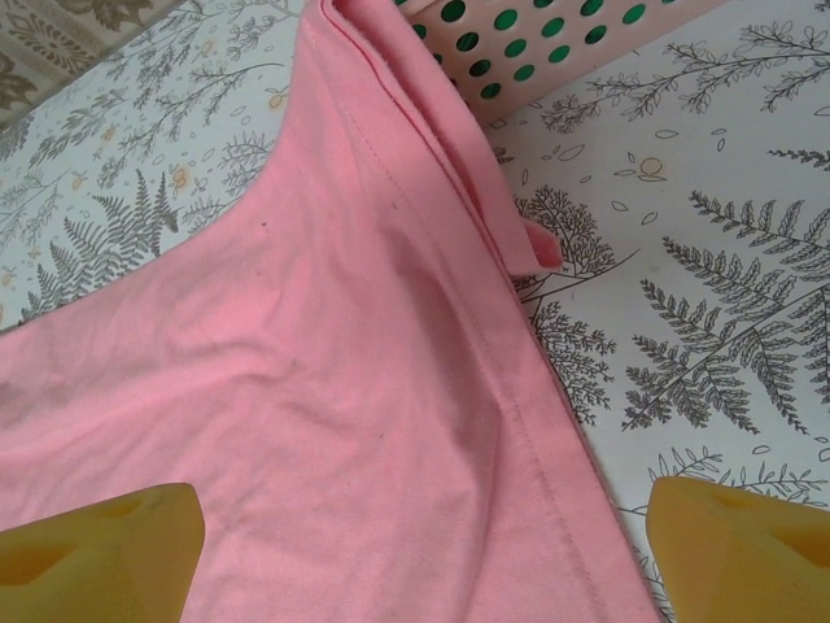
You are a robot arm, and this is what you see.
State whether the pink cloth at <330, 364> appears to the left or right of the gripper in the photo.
Left.

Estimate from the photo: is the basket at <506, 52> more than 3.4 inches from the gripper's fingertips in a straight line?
Yes.

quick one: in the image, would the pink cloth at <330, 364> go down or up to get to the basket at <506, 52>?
Up.

